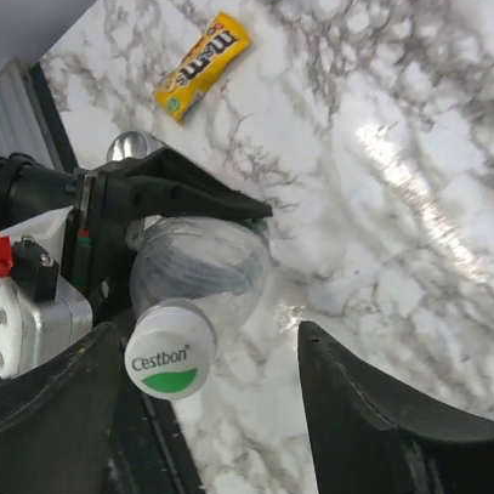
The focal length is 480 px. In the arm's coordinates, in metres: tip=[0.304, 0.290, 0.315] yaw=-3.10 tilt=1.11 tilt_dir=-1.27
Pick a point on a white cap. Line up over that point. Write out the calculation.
White cap: pixel (171, 346)
Where the gripper would land: (381, 345)
Gap right in the image ≈ -0.021 m
Gap up in the image ≈ -0.004 m
Image right, in the arm's axes = (cos(yaw), sin(yaw)) = (cos(-3.10), sin(-3.10)) = (-0.999, -0.042)
Image up, in the arm's axes = (-sin(yaw), cos(yaw)) = (0.042, -0.999)
Move = gap right * image right + gap up * image up = -0.021 * (-0.999, -0.042) + (-0.004) * (0.042, -0.999) = (0.021, 0.005) m
Target = tip + move = (0.304, 0.290) + (0.021, 0.005) = (0.325, 0.295) m
Distance to move = sqrt(0.021^2 + 0.005^2) = 0.022 m
Already lined up (within 0.02 m)? 0.022 >= 0.02, so no
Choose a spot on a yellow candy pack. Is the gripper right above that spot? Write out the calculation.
Yellow candy pack: pixel (226, 39)
Where the gripper would land: (381, 345)
Gap right in the image ≈ -0.134 m
Gap up in the image ≈ 0.326 m
Image right, in the arm's axes = (cos(yaw), sin(yaw)) = (cos(-3.10), sin(-3.10)) = (-0.999, -0.042)
Image up, in the arm's axes = (-sin(yaw), cos(yaw)) = (0.042, -0.999)
Move = gap right * image right + gap up * image up = -0.134 * (-0.999, -0.042) + 0.326 * (0.042, -0.999) = (0.148, -0.320) m
Target = tip + move = (0.304, 0.290) + (0.148, -0.320) = (0.452, -0.030) m
Distance to move = sqrt(0.148^2 + (-0.320)^2) = 0.353 m
Lined up (within 0.02 m)? 0.353 >= 0.02, so no
